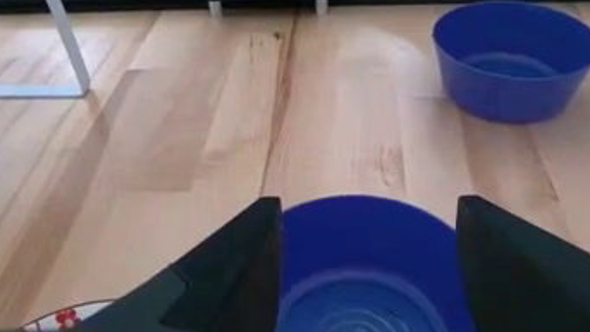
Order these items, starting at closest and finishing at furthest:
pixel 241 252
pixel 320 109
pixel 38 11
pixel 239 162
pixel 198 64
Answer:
pixel 241 252, pixel 239 162, pixel 320 109, pixel 198 64, pixel 38 11

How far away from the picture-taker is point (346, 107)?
42.3 centimetres

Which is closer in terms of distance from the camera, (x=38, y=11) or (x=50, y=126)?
(x=50, y=126)

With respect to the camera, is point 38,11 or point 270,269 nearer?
point 270,269

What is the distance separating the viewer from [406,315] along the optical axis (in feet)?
0.926

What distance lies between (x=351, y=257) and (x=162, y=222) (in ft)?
0.400

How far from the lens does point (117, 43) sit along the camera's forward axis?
0.524m

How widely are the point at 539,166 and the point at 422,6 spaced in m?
0.247

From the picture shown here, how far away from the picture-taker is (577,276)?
2.79 inches

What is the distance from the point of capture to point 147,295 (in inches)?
2.72

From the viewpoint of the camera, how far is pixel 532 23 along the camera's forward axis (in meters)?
0.434

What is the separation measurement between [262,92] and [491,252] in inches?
14.55

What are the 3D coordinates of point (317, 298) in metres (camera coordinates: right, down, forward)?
(0.012, 0.068, 0.294)

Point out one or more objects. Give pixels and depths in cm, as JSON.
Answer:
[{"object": "blue bowl", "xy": [368, 313], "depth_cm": 28.5}]

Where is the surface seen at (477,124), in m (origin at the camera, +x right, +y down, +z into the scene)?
(0.132, -0.030, 0.395)

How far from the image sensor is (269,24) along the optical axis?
534 mm

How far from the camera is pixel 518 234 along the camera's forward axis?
85 mm

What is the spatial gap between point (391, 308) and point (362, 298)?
1.6 centimetres
